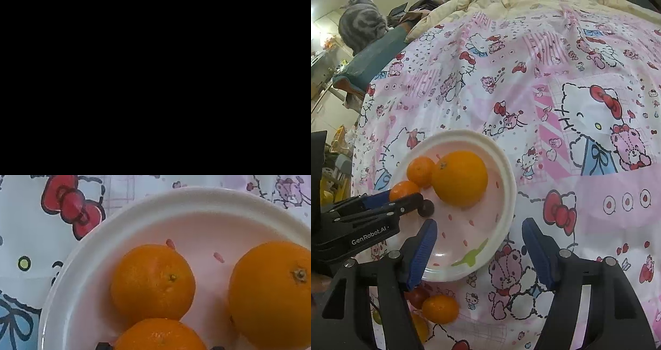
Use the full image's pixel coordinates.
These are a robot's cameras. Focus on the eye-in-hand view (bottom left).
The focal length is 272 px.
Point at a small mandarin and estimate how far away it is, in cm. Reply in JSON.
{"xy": [153, 283], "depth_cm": 13.0}
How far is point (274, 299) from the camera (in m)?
0.12
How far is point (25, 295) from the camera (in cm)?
14.3
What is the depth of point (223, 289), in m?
0.16
